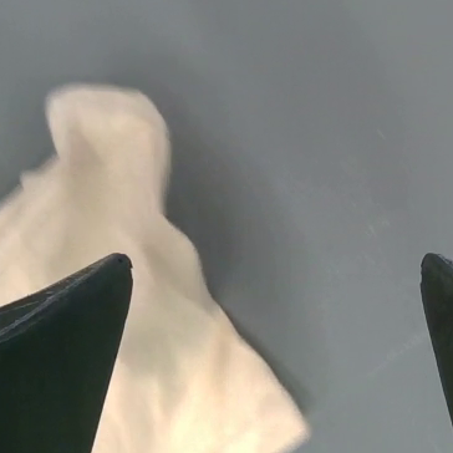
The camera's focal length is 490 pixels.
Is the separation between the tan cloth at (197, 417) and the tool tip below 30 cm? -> Yes
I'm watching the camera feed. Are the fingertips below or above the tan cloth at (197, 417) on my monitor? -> Above
